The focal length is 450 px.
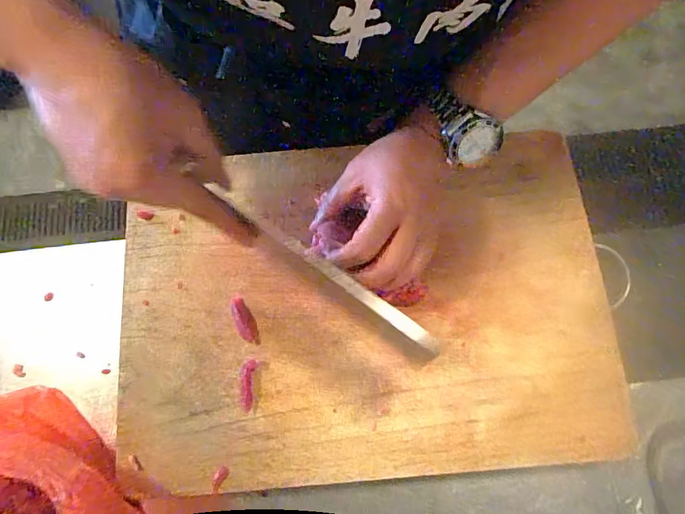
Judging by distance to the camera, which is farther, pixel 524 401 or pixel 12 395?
pixel 12 395

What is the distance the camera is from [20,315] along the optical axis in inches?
16.32

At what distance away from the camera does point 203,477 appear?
13.39 inches

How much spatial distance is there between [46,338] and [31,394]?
0.049 m

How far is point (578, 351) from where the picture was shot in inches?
13.50

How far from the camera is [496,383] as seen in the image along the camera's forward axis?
13.59 inches

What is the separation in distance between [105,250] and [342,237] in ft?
0.784

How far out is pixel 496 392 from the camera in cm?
34.3

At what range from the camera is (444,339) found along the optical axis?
14.19 inches

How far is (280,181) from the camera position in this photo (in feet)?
1.357

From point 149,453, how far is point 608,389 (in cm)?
34.8

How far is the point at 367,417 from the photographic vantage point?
13.64 inches

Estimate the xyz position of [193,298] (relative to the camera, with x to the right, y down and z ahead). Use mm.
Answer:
(-126, 35, 383)

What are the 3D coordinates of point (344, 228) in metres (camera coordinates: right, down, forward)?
(0.001, -0.022, 0.343)

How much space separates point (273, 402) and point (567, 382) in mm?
224

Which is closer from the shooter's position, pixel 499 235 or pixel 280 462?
pixel 280 462

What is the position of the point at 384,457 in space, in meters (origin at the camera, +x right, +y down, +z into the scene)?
(0.031, 0.149, 0.335)

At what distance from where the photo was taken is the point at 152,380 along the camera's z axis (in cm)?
36.4

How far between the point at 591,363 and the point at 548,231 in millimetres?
110

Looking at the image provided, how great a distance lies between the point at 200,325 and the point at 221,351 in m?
0.029

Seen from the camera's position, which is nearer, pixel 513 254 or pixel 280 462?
pixel 280 462
